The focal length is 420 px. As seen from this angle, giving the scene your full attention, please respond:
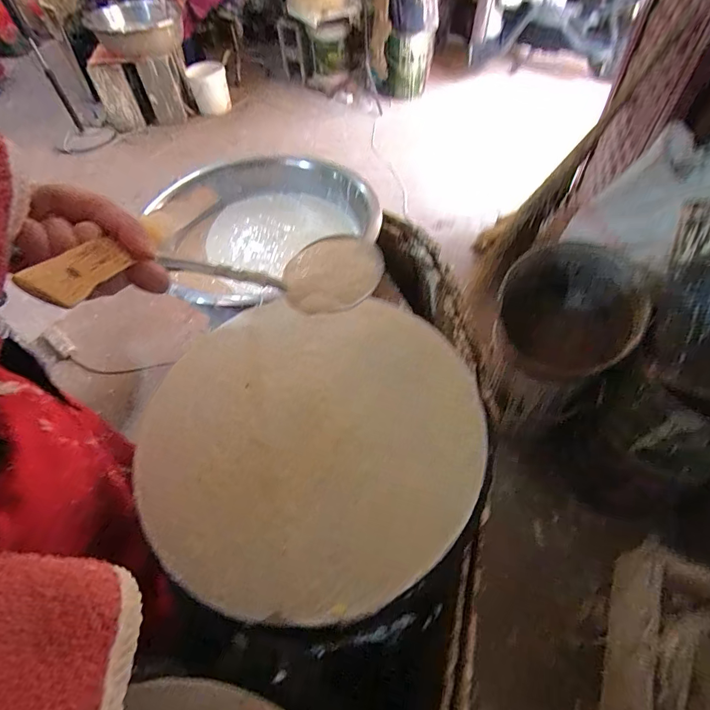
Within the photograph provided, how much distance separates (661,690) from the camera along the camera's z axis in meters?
0.791

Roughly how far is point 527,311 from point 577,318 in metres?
0.168

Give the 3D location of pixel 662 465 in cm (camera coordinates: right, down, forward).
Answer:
(70.2, 25.2, 98.1)

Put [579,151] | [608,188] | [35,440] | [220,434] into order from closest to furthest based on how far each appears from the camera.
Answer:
[35,440] → [220,434] → [608,188] → [579,151]

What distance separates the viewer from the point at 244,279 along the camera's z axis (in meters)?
0.357

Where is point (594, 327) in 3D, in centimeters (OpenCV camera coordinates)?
(67.8, -7.9, 119.9)

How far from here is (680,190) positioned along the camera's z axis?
1.068m

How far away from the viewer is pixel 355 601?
0.368 m

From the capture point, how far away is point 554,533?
1.224 m

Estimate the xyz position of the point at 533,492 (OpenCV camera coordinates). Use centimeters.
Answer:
(54.0, 41.3, 129.3)

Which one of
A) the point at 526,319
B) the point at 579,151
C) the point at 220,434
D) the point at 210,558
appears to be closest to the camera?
the point at 210,558

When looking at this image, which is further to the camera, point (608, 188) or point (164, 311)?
point (164, 311)

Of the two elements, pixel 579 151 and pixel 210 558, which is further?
pixel 579 151

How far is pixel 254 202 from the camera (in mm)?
1042

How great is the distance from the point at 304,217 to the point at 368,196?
0.169 metres

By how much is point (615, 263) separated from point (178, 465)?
3.324 ft

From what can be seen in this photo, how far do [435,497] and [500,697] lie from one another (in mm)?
926

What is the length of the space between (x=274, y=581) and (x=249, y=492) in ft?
0.282

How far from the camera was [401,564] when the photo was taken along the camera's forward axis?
0.381 meters

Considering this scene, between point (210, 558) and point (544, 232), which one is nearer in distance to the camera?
point (210, 558)

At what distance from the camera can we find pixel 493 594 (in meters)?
1.171

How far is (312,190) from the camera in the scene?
1023 mm
